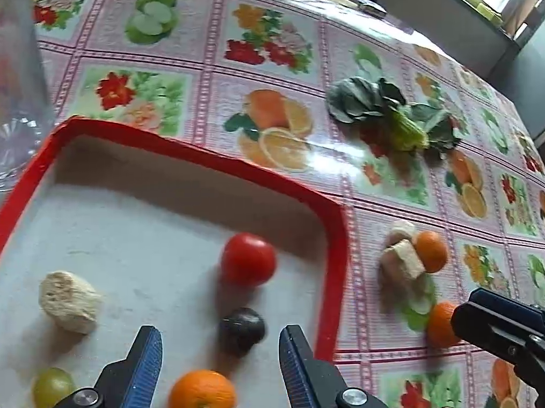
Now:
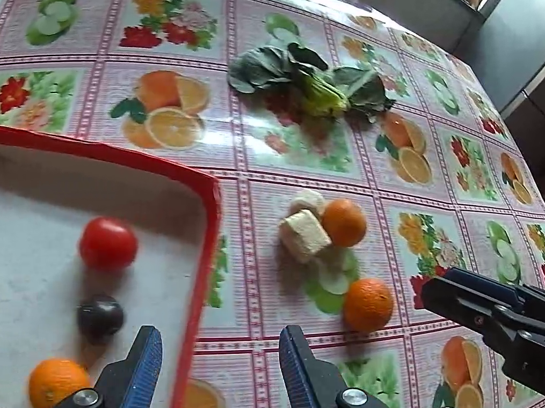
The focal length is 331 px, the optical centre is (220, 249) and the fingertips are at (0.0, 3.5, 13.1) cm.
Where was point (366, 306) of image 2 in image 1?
[444, 325]
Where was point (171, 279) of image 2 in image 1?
[298, 296]
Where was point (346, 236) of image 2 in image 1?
[433, 265]
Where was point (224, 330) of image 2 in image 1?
[340, 343]
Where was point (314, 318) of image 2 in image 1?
[405, 334]
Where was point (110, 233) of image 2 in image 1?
[252, 248]
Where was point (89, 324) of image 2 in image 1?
[236, 337]
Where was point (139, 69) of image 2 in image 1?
[246, 85]
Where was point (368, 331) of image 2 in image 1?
[443, 347]
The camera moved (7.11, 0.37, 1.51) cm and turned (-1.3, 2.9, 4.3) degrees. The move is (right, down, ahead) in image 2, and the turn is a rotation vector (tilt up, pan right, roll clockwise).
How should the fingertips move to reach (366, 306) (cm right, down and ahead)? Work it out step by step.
Match in image 1: (444, 325)
Lens distortion: too large to triangulate
Depth ~ 19.4 cm
Right of the camera ~ 9.3 cm
Down from the camera ~ 3.6 cm
From the fingertips = (right, down, depth) - fingertips = (9.3, 3.6, 19.4) - (0.0, 3.5, 13.1) = (9.3, 0.1, 6.3) cm
If I closed now, would that point be between the fingertips? no
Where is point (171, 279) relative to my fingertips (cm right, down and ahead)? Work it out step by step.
Match in image 1: (298, 296)
Lens distortion: small
Without the rotation = (298, 296) rotated by (1.3, -2.9, -4.3) degrees = (283, 283)
Parallax in x = 283 - 171 = 112 px
Pixels from centre = 283 - 220 = 63 px
Depth = (focal length * move right - pixels from centre * move ahead) / parallax = (331 * 7.11 - 63 * 1.51) / 112 = (2353.41 - 95.13) / 112 = 2258.28 / 112 = 20.2 cm
Right of the camera = (x - centre x) * depth / focal length = (171 - 220) * 20.2 / 331 = -3.0 cm
Down from the camera = (y - centre y) * depth / focal length = (279 - 249) * 20.2 / 331 = 1.8 cm
From the fingertips = (right, down, depth) - fingertips = (-3.0, 1.8, 20.2) - (0.0, 3.5, 13.1) = (-3.0, -1.7, 7.1) cm
If I closed now, would that point be between the fingertips? no
